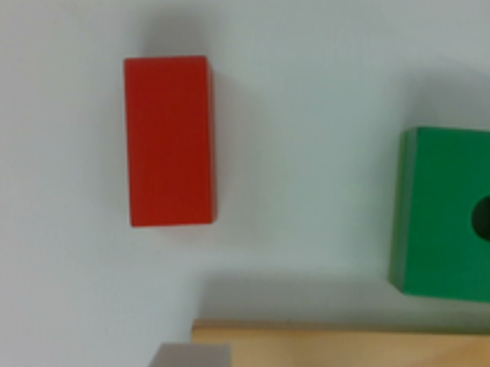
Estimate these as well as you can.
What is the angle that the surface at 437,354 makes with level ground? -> approximately 23 degrees
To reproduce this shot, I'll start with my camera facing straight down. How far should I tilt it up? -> approximately 2 degrees
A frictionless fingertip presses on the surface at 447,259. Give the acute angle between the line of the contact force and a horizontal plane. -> approximately 88 degrees
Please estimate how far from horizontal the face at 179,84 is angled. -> approximately 1 degree
